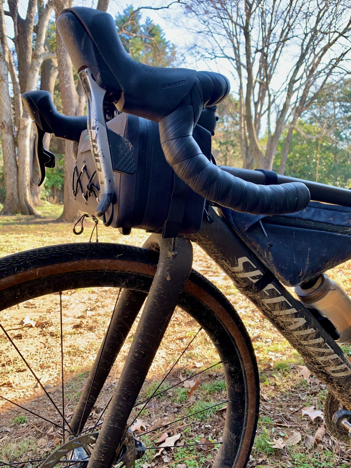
The distance from the camera to the point at [134, 214] is 566 mm.
Between the black bar tape at [212, 173] and the fork leg at [108, 354], the one more in the foreground is the black bar tape.
The camera is separated from the wheel spoke at [62, 372] by 742 mm.
Measured from the camera, the point at [344, 212] is 774 mm away.
In this photo, of the point at [314, 234] and the point at [82, 17], the one closer to the camera is the point at [82, 17].
Seen from the camera, the brake lever at [104, 142] lies at a depth of 479 mm.
A straight line from the fork leg at [108, 354] to the brake lever at [104, 142] would be 423 mm long.
